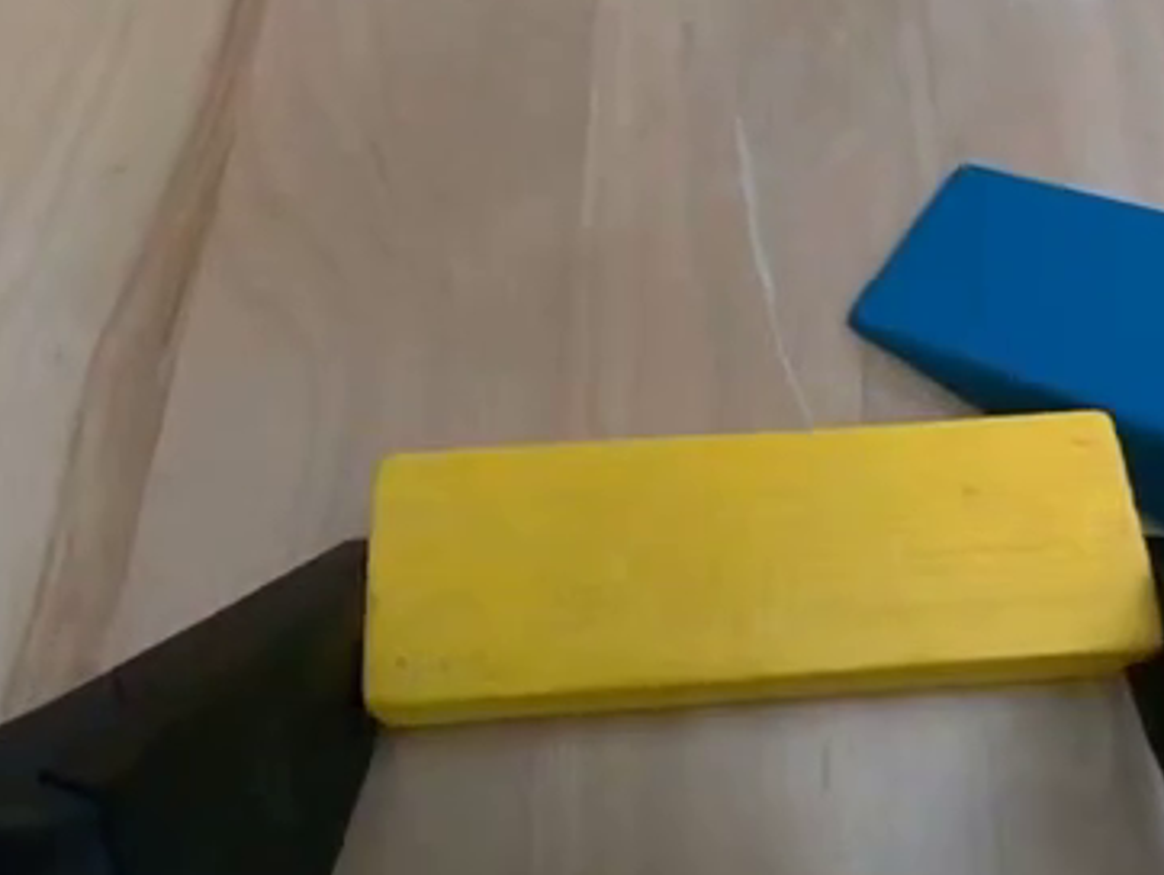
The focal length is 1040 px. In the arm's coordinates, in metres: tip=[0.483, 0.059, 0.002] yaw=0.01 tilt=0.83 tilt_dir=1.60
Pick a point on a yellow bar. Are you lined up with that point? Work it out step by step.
Yellow bar: at (750, 564)
Going straight down, the gripper lands at: (759, 575)
Error right in the picture ≈ -0.001 m
Error up in the picture ≈ -0.002 m
Picture right, in the arm's axes = (cos(yaw), sin(yaw)) = (cos(0.01), sin(0.01)) = (1.000, 0.010)
Picture up, in the arm's axes = (-sin(yaw), cos(yaw)) = (-0.010, 1.000)
Move = error right × picture right + error up × picture up = -0.001 × (1.000, 0.010) + (-0.002) × (-0.010, 1.000) = (-0.001, -0.002) m
New position = tip + move = (0.483, 0.059) + (-0.001, -0.002) = (0.482, 0.057) m
Distance to move = √((-0.001)² + (-0.002)²) = 0.002 m
Lined up (within 0.02 m)? 0.002 < 0.02, so yes
